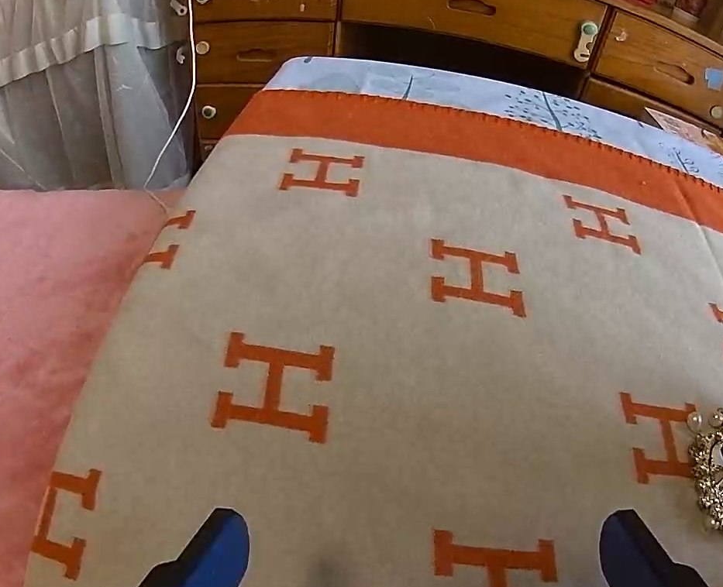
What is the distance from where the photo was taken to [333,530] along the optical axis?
5.84 inches

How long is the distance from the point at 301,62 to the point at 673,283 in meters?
0.363

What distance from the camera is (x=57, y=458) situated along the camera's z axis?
0.160m

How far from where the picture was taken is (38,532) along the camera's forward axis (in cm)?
13.8

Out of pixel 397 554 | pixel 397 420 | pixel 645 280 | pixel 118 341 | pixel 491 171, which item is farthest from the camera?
pixel 491 171

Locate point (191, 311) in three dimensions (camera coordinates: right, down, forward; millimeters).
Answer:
(-78, 6, 209)

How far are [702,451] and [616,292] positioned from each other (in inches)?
3.83

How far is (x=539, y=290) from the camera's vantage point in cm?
22.8

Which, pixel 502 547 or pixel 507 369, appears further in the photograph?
pixel 507 369

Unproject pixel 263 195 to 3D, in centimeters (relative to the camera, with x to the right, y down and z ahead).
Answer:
(-5.6, -5.7, 26.7)

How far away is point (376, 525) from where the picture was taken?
5.90 inches

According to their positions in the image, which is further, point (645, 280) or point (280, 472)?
point (645, 280)

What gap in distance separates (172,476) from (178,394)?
0.115ft

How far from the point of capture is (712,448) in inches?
6.65

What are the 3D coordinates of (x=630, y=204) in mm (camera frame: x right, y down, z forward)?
(183, -70, 292)

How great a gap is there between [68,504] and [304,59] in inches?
16.21

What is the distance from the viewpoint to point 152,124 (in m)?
1.018

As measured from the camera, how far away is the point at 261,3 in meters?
0.828

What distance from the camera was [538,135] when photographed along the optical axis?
0.339 metres

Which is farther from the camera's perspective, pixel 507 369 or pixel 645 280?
pixel 645 280

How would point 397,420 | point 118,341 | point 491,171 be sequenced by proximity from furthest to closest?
1. point 491,171
2. point 118,341
3. point 397,420

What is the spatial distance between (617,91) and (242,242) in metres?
0.895
